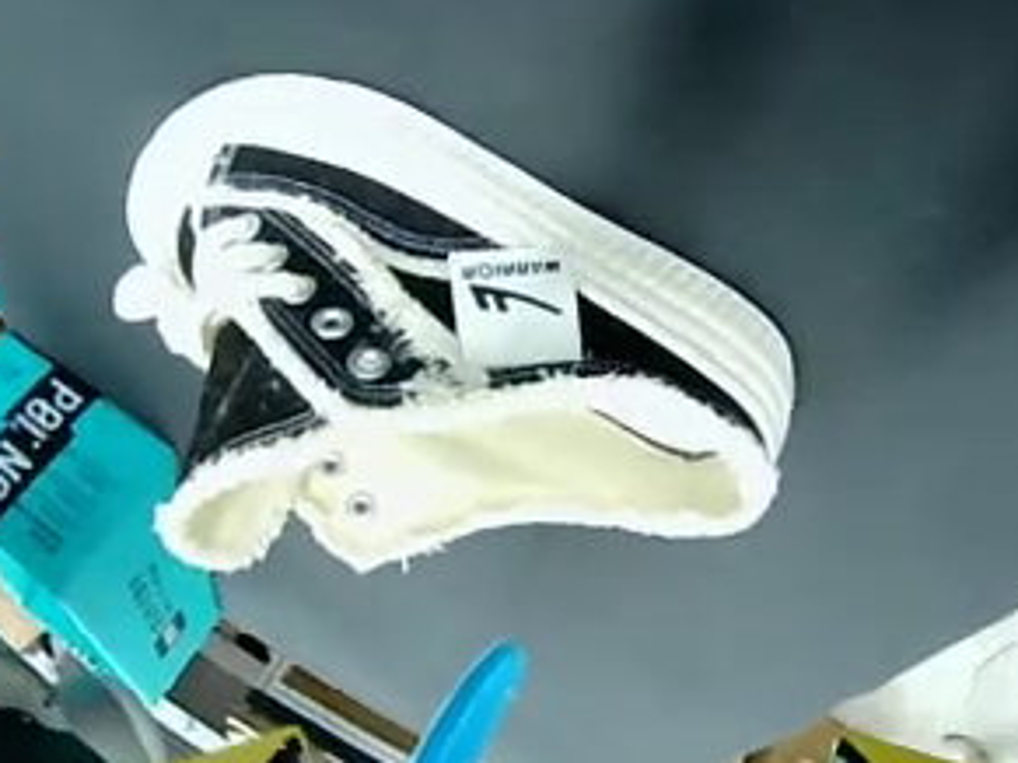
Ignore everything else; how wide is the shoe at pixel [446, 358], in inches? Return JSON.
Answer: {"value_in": 5.3}
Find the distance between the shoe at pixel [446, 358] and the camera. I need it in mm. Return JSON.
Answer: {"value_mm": 194}
